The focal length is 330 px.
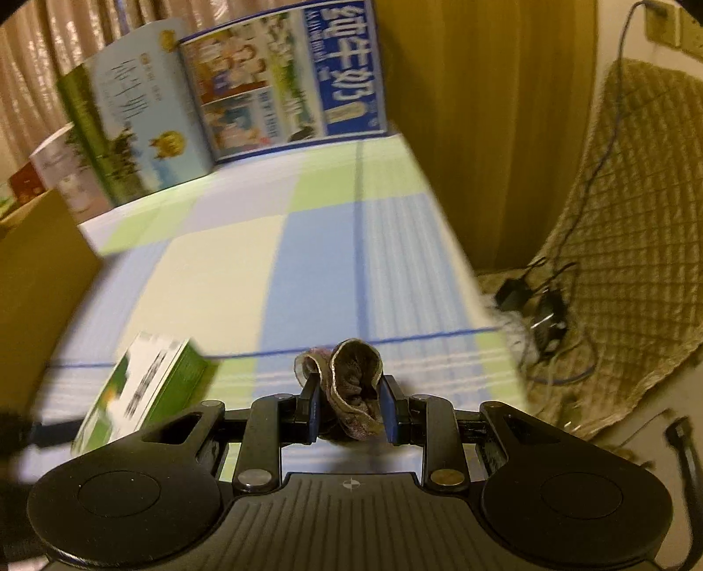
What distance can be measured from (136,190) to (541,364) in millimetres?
765

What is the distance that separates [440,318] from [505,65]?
0.541 meters

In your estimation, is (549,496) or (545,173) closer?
(549,496)

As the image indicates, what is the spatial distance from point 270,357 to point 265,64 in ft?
1.318

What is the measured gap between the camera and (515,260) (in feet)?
2.634

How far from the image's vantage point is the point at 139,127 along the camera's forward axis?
0.365 m

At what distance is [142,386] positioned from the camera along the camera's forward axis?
0.592 feet

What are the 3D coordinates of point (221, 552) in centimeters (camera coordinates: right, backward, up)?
(-2.0, -3.6, -3.8)

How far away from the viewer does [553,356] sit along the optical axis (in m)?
0.504

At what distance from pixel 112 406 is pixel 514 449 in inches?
8.93

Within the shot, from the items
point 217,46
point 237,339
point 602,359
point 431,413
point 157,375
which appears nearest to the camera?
point 431,413

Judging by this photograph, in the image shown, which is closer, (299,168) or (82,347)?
(82,347)

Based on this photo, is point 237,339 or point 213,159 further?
point 213,159

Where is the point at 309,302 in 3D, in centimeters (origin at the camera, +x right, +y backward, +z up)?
(-3.2, -24.9, 0.1)

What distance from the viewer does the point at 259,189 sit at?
1.266ft

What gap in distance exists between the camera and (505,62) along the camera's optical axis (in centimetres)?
42.9

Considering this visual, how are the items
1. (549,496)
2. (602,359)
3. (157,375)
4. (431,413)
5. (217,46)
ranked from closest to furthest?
(549,496) → (431,413) → (157,375) → (217,46) → (602,359)

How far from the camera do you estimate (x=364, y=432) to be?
0.124 meters

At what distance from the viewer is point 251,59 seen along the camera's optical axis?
350 millimetres

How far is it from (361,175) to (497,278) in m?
0.427

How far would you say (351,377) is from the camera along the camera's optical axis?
0.447 ft

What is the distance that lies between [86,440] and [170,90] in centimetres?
44.1

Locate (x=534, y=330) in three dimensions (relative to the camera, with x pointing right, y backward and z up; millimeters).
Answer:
(324, -518, -47)
